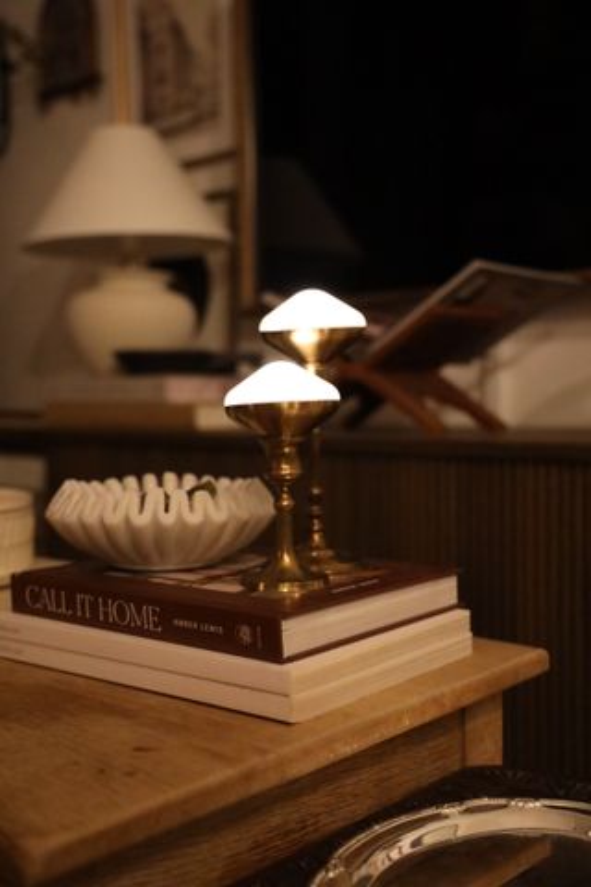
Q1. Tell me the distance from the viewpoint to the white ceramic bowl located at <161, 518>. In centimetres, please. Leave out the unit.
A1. 127.1

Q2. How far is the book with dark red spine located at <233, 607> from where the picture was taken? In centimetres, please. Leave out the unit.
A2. 118.6

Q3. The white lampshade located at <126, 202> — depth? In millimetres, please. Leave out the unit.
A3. 2422

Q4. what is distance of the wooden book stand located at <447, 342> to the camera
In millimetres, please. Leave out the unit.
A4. 1985

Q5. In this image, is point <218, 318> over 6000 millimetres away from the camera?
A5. No

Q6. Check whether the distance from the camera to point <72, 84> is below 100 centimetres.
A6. No

